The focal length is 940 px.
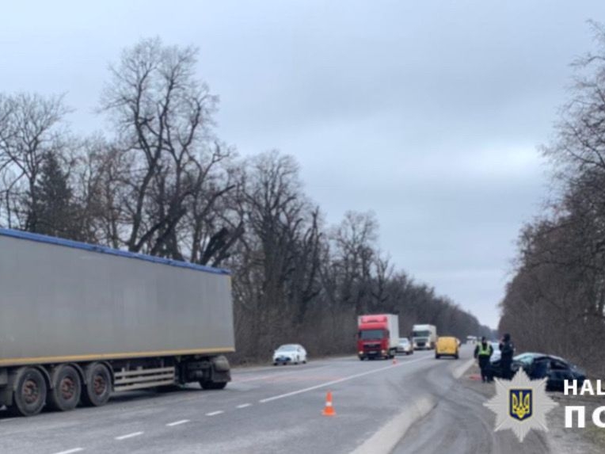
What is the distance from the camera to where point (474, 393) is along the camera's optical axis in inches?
1138

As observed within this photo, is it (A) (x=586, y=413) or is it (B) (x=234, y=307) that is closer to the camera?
(A) (x=586, y=413)

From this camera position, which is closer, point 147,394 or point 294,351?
point 147,394

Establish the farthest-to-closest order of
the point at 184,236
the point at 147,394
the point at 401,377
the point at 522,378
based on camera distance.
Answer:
the point at 184,236, the point at 401,377, the point at 147,394, the point at 522,378

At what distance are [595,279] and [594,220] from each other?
3113mm

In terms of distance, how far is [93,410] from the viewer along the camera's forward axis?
2167cm

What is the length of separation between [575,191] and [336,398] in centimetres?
1007

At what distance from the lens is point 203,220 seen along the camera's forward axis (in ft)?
201

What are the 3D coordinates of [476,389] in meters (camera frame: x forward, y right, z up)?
(31.05, 5.72, -5.34)

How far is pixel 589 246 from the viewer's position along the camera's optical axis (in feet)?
91.2

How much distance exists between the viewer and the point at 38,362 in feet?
66.6

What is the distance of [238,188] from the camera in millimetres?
76435

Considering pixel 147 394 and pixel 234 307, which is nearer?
pixel 147 394

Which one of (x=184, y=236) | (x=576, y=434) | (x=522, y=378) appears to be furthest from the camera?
(x=184, y=236)

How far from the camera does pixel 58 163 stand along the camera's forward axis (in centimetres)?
5512

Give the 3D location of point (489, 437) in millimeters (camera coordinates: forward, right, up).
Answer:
(16189, 3211, -3612)

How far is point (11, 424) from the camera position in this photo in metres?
18.2

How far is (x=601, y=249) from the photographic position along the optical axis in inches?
1074

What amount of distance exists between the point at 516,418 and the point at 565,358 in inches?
1214

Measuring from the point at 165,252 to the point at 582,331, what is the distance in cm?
3008

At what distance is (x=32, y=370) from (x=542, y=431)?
10624 millimetres

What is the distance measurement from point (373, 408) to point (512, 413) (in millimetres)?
10280

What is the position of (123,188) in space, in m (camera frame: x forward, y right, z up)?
(57.28, -10.84, 2.35)
